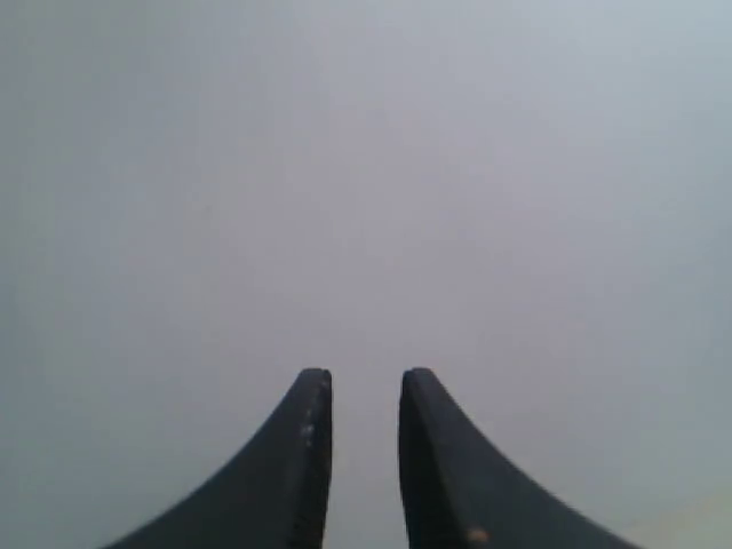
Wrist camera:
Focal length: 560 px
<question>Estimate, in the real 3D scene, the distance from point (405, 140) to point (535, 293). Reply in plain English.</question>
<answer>It comes to 183 mm.</answer>
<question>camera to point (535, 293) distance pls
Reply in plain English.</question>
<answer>About 514 mm.</answer>
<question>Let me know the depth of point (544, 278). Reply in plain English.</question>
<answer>That's 514 mm.</answer>
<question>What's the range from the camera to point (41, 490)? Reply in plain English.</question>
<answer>Somewhere near 462 mm.</answer>
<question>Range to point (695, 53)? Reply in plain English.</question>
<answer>512 mm from the camera.</answer>
